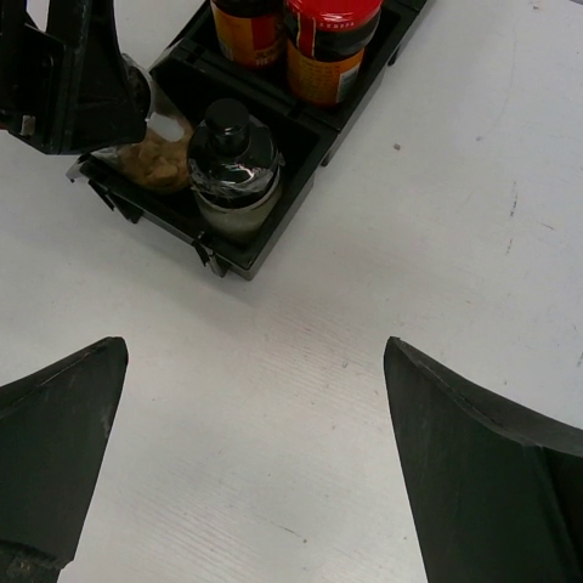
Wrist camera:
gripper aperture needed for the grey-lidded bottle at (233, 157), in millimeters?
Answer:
66 mm
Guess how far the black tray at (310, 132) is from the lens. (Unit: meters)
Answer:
0.337 m
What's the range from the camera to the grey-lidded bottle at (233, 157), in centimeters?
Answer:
28.4 cm
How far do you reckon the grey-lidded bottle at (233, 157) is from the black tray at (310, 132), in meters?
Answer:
0.080 m
